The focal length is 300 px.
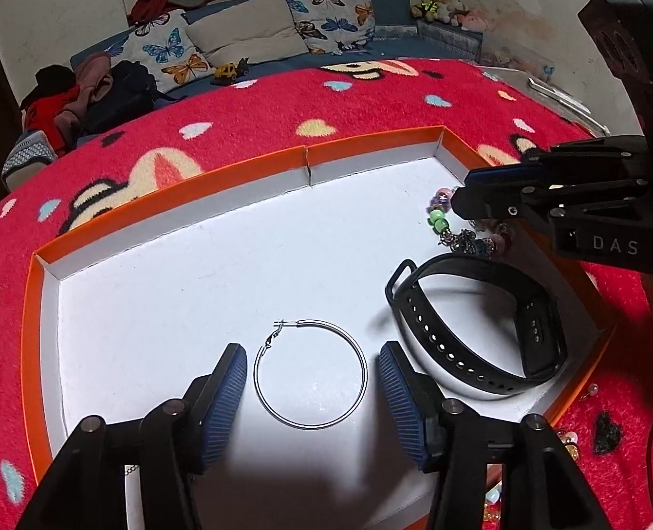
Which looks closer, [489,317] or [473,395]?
[473,395]

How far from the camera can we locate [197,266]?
0.151m

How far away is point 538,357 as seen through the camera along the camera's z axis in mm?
119

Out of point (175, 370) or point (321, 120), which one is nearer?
point (175, 370)

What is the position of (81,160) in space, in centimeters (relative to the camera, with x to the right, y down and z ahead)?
(-26.0, -11.4, 22.6)

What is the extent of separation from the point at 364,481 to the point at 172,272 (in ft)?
0.460

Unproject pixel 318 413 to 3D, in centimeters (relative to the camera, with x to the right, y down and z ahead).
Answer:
(-0.3, 6.2, 11.5)

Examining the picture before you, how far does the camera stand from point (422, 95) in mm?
293

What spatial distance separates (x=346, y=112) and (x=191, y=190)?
0.173 metres

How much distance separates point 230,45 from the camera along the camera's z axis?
3.844ft

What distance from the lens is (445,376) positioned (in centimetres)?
12.6

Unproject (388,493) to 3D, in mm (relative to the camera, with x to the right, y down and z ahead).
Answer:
(27, 94, 96)

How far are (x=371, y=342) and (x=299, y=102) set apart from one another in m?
0.241

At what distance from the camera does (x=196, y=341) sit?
12.8 centimetres

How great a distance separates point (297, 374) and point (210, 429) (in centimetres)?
5.6

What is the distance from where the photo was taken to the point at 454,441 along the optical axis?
0.061m

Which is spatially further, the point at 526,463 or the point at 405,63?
the point at 405,63

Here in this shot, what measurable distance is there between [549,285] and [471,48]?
78.33 inches

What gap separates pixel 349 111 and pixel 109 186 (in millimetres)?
227

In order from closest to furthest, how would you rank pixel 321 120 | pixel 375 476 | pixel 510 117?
1. pixel 375 476
2. pixel 321 120
3. pixel 510 117

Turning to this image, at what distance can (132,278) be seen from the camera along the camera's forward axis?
0.473 feet

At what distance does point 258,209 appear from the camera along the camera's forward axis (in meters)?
0.176

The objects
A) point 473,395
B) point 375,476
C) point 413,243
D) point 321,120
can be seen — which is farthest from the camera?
point 321,120
